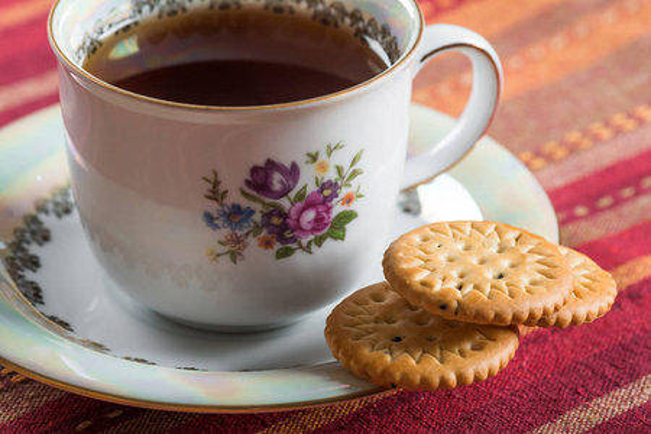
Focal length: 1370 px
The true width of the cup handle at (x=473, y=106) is 2 cm.
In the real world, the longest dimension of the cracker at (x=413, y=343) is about 4 cm.
